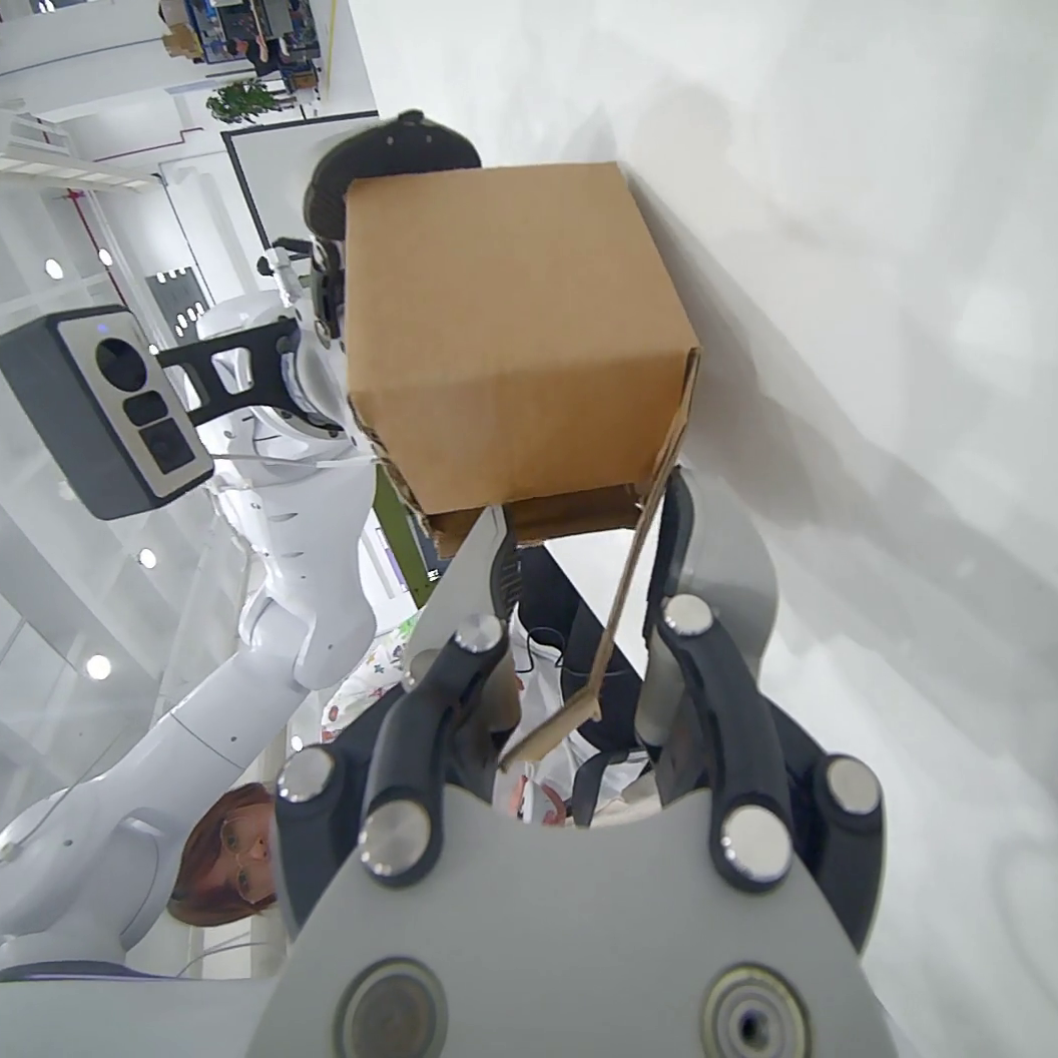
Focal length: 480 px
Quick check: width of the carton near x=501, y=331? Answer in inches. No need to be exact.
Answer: 3 in
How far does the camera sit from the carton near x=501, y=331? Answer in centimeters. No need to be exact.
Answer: 10 cm
